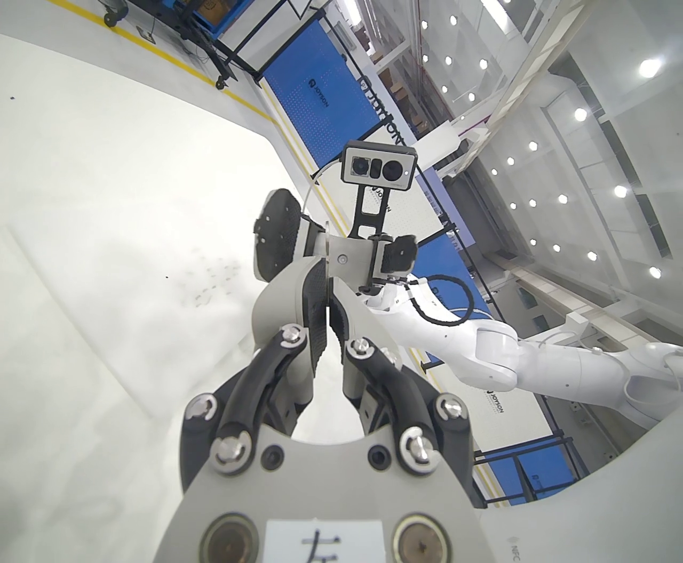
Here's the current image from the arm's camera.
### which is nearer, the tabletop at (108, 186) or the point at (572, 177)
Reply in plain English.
Comparing the tabletop at (108, 186) and the point at (572, 177), the smaller distance from the camera belongs to the tabletop at (108, 186).

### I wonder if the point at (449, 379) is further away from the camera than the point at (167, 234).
yes

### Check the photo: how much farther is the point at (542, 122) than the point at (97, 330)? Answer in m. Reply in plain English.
The additional distance from the camera to the point at (542, 122), beyond the point at (97, 330), is 4.11 m.

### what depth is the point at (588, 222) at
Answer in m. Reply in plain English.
The range from the camera to the point at (588, 222) is 4.43 m.

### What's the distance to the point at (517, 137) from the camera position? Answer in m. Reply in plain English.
The point at (517, 137) is at a depth of 5.02 m.

